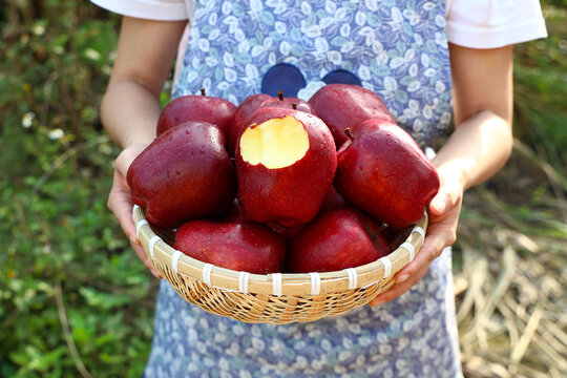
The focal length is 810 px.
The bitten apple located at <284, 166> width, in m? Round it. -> About 0.08 m.
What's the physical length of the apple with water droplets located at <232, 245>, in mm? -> About 85 mm.
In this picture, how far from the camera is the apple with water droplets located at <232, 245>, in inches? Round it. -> About 25 in.
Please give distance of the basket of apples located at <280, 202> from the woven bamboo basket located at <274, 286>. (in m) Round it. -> About 0.08 m.
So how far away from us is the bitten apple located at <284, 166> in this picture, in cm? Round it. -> About 62 cm.
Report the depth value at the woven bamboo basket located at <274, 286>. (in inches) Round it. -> About 22 in.
